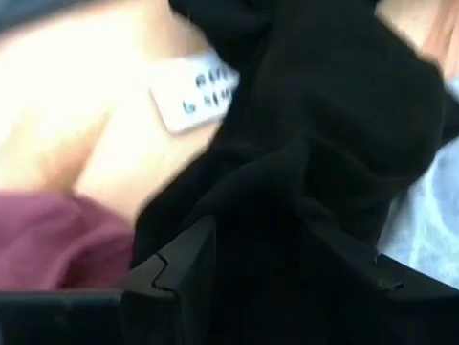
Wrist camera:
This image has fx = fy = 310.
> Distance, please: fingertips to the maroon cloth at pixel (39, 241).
3.1 in.
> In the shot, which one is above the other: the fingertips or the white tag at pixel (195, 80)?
In the shot, the white tag at pixel (195, 80) is above the fingertips.
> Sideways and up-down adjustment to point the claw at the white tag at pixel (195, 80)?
1.0 in to the left and 1.8 in up.
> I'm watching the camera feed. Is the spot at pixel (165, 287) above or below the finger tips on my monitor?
The spot at pixel (165, 287) appears below the finger tips in the picture.
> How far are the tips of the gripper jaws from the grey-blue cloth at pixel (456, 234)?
3.3 in from the fingertips.
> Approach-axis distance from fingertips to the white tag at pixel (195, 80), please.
That'd be 2.4 in.
